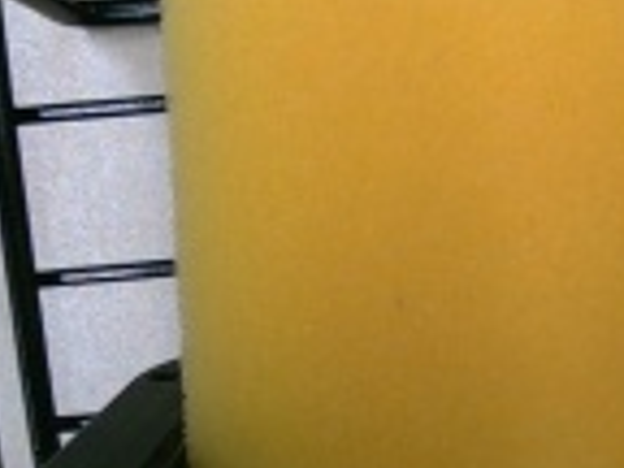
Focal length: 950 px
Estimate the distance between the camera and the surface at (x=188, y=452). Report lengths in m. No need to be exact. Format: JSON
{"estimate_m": 0.08}
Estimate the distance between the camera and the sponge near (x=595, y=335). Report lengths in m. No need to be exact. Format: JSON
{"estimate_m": 0.06}
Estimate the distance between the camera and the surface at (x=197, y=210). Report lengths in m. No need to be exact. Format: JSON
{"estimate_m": 0.07}
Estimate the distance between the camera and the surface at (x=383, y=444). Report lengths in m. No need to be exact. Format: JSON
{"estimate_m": 0.06}
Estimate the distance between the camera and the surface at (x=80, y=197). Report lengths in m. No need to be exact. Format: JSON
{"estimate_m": 0.15}
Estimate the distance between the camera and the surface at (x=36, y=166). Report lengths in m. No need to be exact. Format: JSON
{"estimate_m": 0.15}
